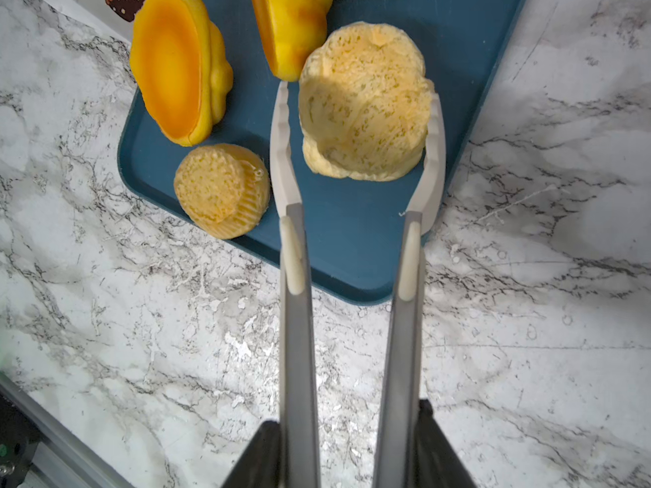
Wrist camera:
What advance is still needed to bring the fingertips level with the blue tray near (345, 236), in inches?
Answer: 6.3
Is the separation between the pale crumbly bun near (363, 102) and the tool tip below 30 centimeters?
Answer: yes
